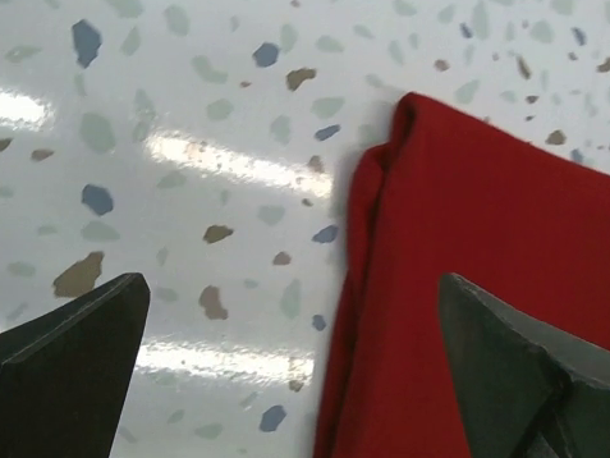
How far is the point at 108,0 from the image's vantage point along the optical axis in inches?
9.16

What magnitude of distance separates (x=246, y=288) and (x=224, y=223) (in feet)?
0.12

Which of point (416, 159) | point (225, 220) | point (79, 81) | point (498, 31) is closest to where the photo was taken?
point (79, 81)

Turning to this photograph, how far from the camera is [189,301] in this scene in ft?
0.84

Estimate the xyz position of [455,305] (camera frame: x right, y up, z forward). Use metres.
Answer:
(0.039, -0.020, 0.130)

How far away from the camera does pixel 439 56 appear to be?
0.31 metres

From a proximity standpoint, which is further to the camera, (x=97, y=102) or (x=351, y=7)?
(x=351, y=7)

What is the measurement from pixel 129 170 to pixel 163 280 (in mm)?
56

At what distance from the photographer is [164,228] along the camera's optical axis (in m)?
0.25

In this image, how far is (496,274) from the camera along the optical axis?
1.015ft

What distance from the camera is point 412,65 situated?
300mm

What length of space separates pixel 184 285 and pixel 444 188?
0.16 m

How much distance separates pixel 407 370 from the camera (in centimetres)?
27.4

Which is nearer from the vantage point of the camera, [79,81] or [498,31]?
[79,81]

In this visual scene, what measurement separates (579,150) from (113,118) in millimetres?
322

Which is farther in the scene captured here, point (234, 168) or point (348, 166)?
point (348, 166)

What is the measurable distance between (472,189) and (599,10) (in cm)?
20.0

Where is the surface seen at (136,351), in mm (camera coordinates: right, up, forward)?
(-47, -34, 141)

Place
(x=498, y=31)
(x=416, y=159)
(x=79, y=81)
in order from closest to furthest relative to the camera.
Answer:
(x=79, y=81) < (x=416, y=159) < (x=498, y=31)

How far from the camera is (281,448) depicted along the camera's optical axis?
27.8 cm

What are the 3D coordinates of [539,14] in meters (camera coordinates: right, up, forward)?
(0.166, 0.152, 0.340)

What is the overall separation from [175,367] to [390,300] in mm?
116

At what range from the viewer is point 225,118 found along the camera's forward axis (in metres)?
0.26
